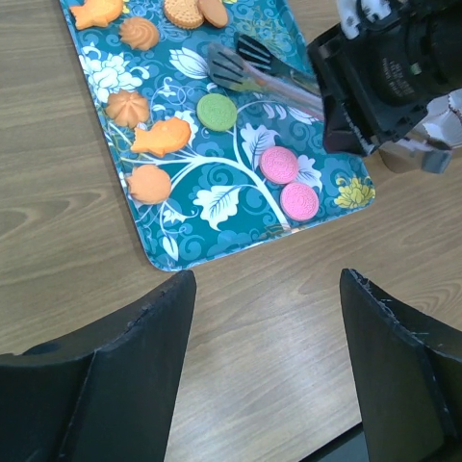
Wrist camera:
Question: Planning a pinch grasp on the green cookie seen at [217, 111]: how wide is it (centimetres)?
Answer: 4.2 cm.

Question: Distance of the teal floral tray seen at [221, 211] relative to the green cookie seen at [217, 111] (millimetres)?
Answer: 114 mm.

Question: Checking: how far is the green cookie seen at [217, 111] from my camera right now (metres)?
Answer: 0.406 m.

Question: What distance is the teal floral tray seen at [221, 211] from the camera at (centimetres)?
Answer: 37.9 cm.

